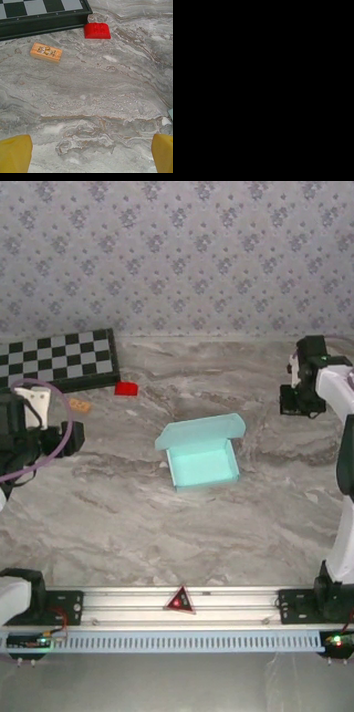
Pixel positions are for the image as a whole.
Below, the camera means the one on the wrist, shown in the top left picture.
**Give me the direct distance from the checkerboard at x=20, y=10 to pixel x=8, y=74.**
133 millimeters

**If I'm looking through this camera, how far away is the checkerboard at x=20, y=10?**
317 millimeters

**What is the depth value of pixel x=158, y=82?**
353 millimeters

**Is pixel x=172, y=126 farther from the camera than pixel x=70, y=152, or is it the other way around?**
Pixel x=172, y=126

